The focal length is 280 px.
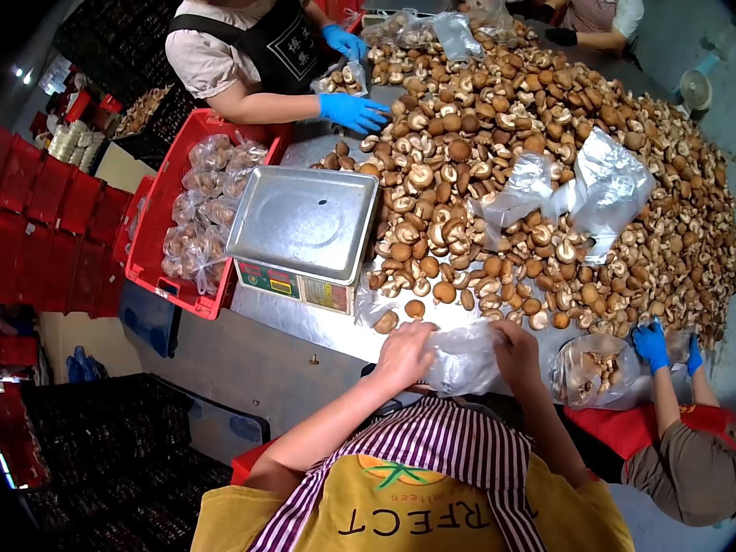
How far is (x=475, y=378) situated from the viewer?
0.477 meters

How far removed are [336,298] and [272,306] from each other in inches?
7.86

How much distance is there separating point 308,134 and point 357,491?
939 millimetres

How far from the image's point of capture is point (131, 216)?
1464mm

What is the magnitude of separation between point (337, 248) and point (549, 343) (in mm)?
558

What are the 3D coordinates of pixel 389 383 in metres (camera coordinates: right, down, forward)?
(0.032, 0.169, 0.423)

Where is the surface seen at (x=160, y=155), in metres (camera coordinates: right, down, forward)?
(-1.188, -0.670, 1.174)

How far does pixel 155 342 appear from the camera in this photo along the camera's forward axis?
1.630m

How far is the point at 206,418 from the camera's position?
4.626 feet

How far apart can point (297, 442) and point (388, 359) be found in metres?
0.206

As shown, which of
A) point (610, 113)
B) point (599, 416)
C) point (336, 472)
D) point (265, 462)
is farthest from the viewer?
point (599, 416)

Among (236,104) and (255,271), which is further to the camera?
(255,271)

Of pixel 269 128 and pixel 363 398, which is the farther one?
pixel 269 128

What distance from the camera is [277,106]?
22.33 inches

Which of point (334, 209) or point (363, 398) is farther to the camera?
point (334, 209)

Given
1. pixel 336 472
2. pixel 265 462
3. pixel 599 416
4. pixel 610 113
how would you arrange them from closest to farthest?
pixel 336 472, pixel 265 462, pixel 610 113, pixel 599 416

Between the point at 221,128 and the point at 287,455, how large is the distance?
97.1cm

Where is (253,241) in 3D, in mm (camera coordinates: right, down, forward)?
(-274, -81, 636)

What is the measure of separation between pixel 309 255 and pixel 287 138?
41.9cm

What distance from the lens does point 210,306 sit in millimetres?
689

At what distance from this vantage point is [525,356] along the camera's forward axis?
36.4 centimetres

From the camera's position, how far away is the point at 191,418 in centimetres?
141.2

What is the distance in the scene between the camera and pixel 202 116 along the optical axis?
0.760 metres
